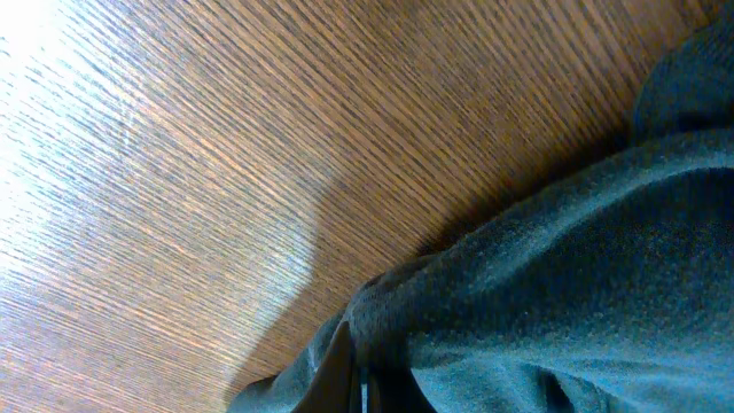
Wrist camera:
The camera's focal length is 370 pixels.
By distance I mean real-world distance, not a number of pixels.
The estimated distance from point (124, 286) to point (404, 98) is 11.1 centimetres.
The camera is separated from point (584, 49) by 9.5 centimetres.
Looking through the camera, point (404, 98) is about 9.9 centimetres away.
